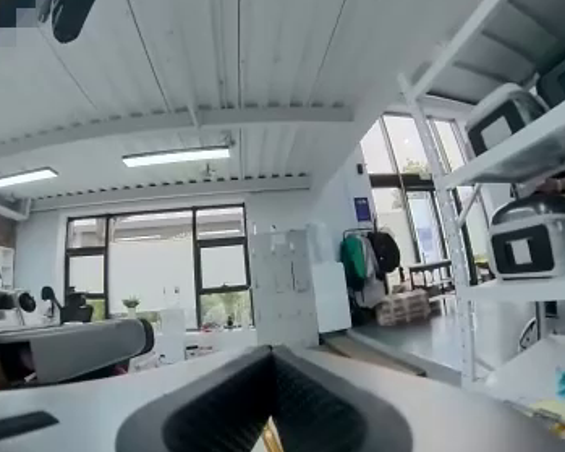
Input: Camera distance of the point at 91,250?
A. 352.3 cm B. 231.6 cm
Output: A.
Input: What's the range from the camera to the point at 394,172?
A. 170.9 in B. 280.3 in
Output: A.
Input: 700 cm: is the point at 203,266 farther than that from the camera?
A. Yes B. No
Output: B.
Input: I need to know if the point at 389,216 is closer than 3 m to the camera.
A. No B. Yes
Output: A.
